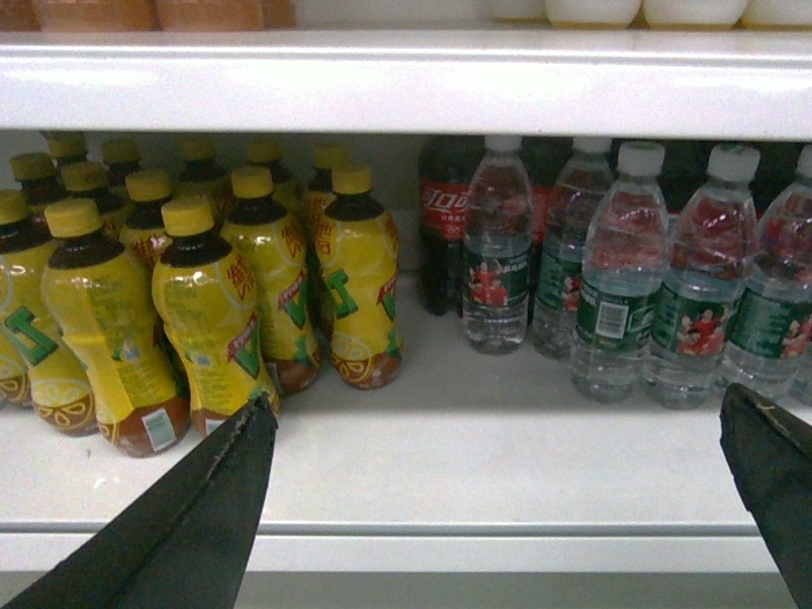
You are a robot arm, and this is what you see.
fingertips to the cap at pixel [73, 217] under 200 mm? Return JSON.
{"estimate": false}
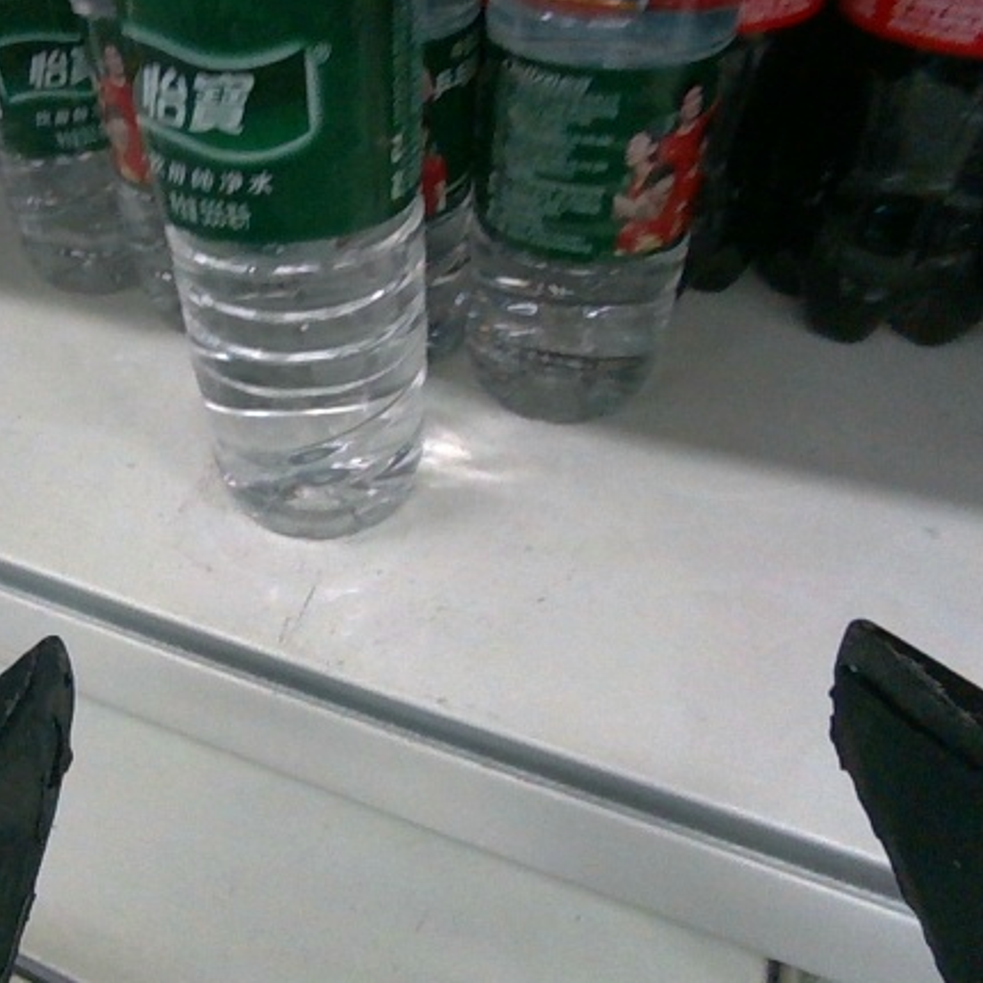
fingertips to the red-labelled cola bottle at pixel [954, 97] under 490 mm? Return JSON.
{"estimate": true}
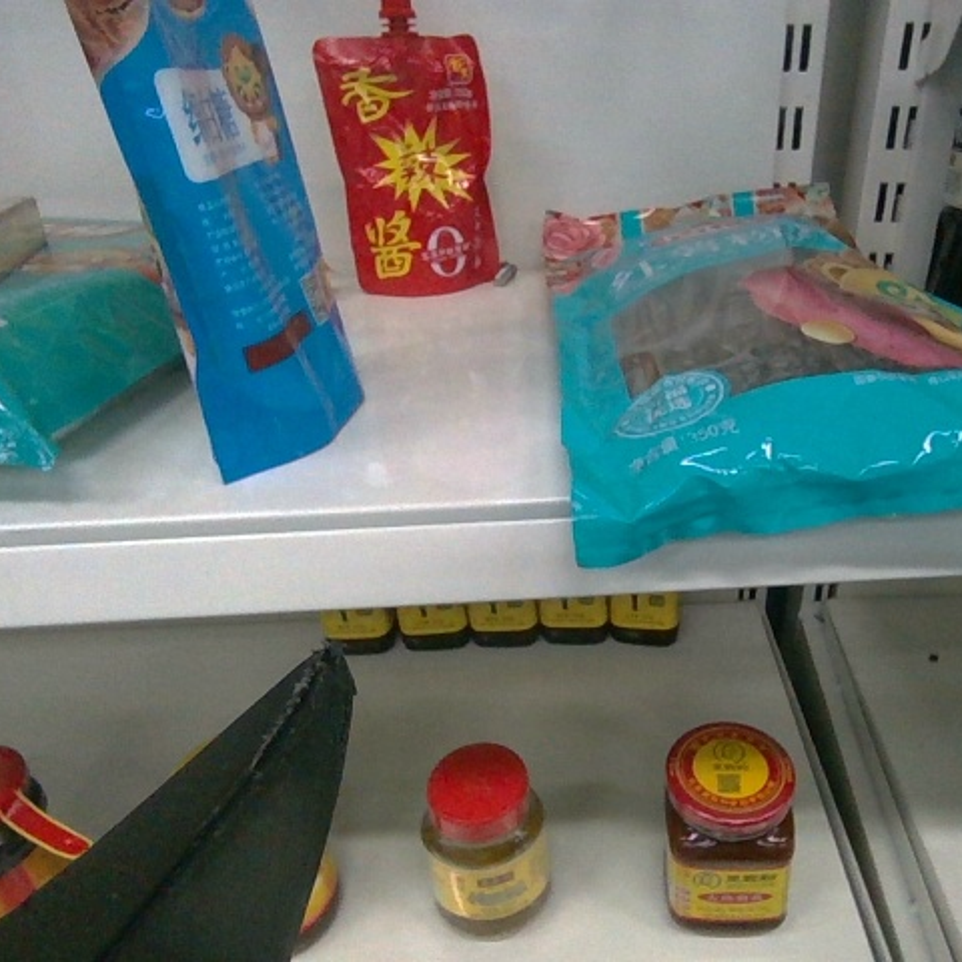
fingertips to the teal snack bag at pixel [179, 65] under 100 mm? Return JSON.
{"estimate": false}
